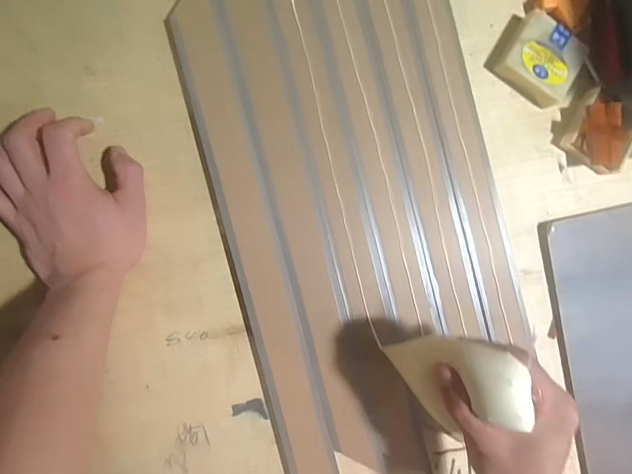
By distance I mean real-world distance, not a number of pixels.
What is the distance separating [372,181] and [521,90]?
0.618ft

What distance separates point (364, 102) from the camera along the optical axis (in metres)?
0.366

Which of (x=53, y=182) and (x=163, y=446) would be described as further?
(x=163, y=446)

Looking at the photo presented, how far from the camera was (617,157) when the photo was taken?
0.413 meters

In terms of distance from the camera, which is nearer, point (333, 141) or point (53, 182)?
point (53, 182)

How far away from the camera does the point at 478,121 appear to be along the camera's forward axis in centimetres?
39.1

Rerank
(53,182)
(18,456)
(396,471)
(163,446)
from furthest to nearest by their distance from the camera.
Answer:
(396,471) > (163,446) > (53,182) > (18,456)

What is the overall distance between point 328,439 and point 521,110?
391mm

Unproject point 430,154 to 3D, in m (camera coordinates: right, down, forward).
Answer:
(0.113, -0.082, 0.380)

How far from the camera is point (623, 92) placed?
16.62 inches

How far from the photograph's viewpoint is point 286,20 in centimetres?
35.5

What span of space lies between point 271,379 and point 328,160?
213mm

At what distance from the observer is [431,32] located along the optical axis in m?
0.378

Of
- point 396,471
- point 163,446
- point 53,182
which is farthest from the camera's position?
point 396,471

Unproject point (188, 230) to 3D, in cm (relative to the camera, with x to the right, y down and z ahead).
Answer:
(-11.9, -0.6, 35.0)

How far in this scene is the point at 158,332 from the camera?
1.138 feet

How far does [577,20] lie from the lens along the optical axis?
40.2 cm

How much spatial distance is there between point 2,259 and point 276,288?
0.803ft

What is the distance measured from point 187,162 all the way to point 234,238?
83mm

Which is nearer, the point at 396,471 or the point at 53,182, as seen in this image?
the point at 53,182

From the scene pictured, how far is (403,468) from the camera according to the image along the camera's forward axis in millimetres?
383

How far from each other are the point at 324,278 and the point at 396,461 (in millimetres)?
194

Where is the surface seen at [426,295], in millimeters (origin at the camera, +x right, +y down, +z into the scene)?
(108, 57, 381)
